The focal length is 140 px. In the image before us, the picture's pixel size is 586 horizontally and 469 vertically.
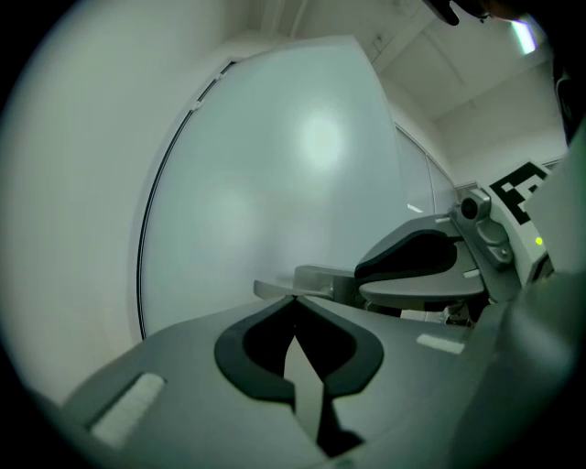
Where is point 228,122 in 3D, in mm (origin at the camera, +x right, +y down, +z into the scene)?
(-338, -573, 563)

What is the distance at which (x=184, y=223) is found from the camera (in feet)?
1.629

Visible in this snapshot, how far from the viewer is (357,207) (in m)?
0.709

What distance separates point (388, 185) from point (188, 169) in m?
1.171

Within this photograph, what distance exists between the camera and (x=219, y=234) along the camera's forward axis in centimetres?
53.6

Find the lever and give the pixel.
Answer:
[307, 278]

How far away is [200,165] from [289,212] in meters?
0.468

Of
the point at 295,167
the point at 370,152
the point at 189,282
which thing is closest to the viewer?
the point at 189,282

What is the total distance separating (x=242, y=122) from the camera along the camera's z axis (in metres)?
0.583

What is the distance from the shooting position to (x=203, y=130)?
52.7 cm

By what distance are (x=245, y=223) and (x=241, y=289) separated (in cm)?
28.4

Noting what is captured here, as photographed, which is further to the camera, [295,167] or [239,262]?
[295,167]

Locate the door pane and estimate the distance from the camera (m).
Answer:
[293,166], 0.642 m

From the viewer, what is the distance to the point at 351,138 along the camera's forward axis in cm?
73.8

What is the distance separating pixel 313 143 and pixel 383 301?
80.8 centimetres

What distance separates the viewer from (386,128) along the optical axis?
0.885 metres

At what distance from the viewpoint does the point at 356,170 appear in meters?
0.727

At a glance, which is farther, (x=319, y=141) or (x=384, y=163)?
(x=384, y=163)

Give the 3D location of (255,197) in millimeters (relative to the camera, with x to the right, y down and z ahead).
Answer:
(-171, -156, 585)
